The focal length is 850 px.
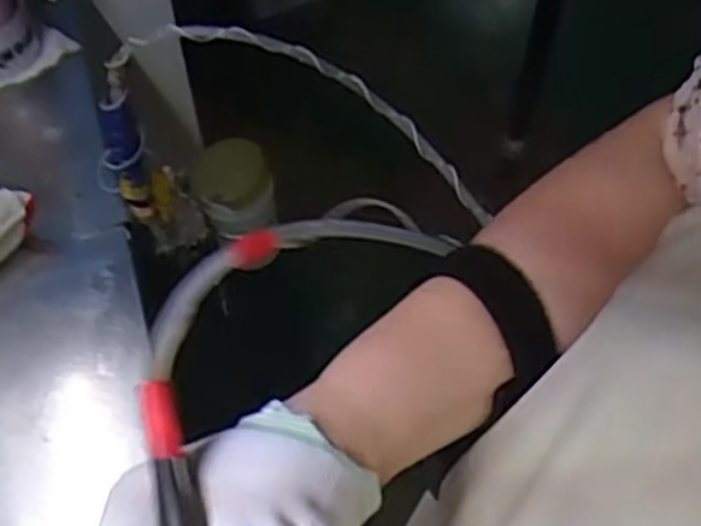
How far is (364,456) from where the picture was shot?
283 millimetres

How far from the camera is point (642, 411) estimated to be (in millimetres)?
236

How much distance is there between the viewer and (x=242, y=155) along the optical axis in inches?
41.37

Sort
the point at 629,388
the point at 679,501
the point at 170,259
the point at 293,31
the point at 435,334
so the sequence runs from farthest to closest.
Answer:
1. the point at 293,31
2. the point at 170,259
3. the point at 435,334
4. the point at 629,388
5. the point at 679,501

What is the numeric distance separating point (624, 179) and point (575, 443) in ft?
0.46

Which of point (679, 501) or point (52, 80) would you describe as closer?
point (679, 501)

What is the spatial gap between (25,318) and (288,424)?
463mm

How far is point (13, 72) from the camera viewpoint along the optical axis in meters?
0.78

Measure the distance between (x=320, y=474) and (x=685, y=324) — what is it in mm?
117

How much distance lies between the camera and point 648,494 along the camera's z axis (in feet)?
0.74

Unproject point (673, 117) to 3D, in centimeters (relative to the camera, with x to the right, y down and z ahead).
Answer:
(12.7, -5.7, 33.6)

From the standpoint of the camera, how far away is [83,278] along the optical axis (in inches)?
27.15

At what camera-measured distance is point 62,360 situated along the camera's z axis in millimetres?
653

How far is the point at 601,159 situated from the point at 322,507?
0.19 meters

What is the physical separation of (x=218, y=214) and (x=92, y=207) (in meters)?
0.11

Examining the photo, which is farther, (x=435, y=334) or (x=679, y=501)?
(x=435, y=334)

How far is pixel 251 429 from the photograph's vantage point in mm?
285

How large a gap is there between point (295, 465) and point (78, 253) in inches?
19.31

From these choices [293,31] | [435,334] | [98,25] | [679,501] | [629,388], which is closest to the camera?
[679,501]

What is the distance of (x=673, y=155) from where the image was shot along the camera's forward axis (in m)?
0.33

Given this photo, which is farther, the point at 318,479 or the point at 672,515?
the point at 318,479

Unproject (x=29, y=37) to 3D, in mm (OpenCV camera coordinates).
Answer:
(-302, -212, 786)

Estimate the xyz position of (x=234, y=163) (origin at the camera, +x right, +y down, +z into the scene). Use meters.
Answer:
(-0.149, -0.128, 1.077)
